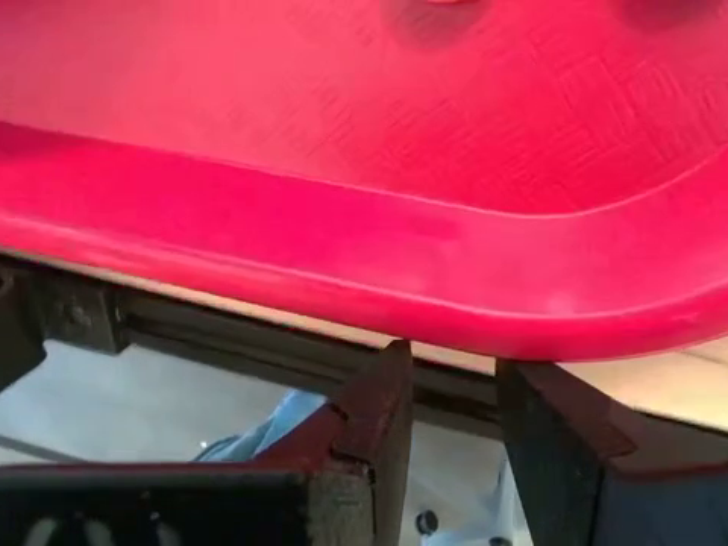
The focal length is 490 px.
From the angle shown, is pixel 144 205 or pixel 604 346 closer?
pixel 604 346

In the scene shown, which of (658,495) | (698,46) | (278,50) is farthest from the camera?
(278,50)

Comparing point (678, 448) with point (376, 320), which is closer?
point (678, 448)

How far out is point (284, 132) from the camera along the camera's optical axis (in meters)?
0.11

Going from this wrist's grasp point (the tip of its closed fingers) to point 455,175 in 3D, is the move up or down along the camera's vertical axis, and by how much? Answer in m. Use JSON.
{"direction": "up", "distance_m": 0.040}

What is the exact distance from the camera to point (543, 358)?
3.60 inches

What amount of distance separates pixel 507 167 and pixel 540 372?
4.3cm

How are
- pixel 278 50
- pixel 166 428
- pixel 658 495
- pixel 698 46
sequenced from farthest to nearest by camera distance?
pixel 166 428
pixel 278 50
pixel 698 46
pixel 658 495

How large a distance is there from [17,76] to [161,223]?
0.06 metres

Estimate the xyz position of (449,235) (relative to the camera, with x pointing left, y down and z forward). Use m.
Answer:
(-0.018, -0.008, 0.104)

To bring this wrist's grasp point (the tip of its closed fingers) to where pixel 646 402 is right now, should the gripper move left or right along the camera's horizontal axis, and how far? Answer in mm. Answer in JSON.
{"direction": "right", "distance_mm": 47}

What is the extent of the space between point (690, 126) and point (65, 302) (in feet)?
0.54

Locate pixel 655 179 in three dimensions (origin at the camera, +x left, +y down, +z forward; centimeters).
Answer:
(-5.8, -1.9, 9.3)

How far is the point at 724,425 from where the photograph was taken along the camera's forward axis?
0.364 ft

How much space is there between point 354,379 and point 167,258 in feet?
0.17

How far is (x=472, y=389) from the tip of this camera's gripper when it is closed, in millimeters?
19

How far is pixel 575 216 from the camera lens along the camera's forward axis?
10.1 cm

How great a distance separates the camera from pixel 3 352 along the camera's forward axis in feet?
0.46

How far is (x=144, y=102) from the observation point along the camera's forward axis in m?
0.12

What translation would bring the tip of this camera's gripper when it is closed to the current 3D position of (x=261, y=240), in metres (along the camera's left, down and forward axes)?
(0.043, -0.026, 0.000)

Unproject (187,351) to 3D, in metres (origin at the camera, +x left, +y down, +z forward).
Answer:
(0.051, 0.023, 0.151)

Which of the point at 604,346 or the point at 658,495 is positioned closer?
the point at 658,495

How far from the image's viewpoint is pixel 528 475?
83 mm

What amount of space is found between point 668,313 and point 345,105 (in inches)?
2.96

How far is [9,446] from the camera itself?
80.57 inches

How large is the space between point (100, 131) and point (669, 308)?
0.440ft

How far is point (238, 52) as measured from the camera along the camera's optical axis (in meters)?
0.11
